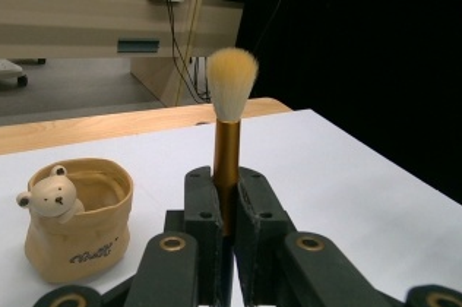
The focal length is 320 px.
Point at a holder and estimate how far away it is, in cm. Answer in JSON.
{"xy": [78, 222], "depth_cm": 22.2}
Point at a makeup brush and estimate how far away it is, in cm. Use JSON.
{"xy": [227, 149], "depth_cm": 9.6}
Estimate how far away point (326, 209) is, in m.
0.403
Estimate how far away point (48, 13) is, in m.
1.226
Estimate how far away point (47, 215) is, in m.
0.204
